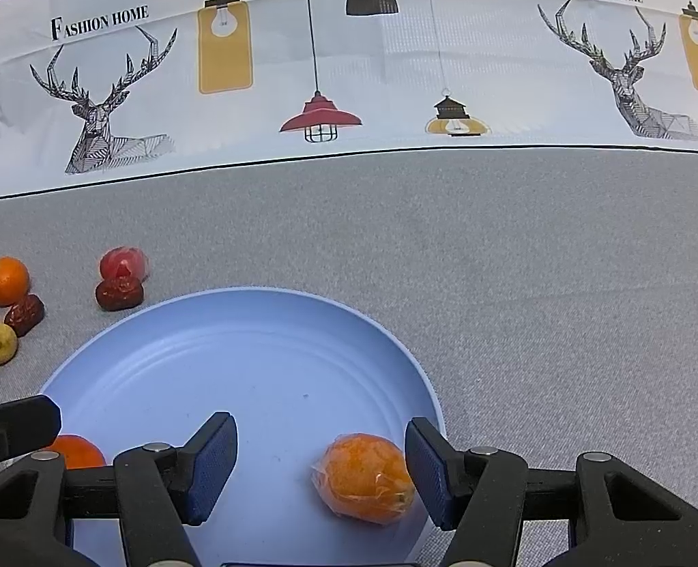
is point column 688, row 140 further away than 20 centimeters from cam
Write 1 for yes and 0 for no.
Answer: 1
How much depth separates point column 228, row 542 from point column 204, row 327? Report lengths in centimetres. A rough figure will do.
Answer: 9 centimeters
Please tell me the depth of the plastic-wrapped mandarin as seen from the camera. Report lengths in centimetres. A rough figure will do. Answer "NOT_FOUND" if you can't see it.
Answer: 18 centimeters
